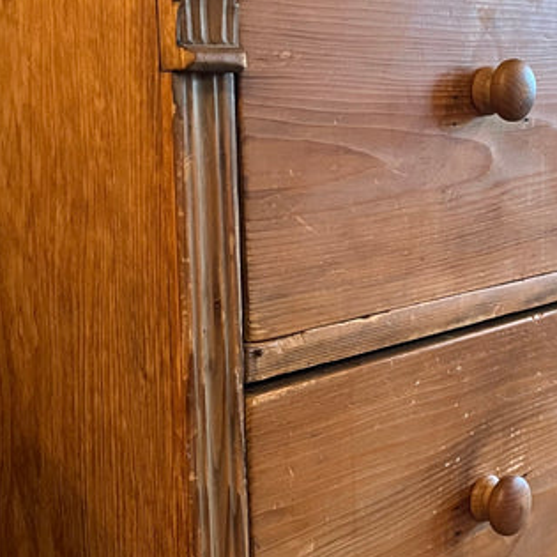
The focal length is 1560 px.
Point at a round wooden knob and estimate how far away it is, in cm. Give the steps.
Location: (504, 91)
Opposite edges: (473, 99), (536, 80)
Size in the image = sqrt((536 - 473)^2 + (99 - 80)^2) = 66 px
Actual size ≈ 4.6 cm
Depth = focal length * actual size / size in the image = 1560 * 4.6 / 66 = 108.7 cm
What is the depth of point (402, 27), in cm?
104.4
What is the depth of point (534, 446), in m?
1.185
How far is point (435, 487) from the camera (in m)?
1.106
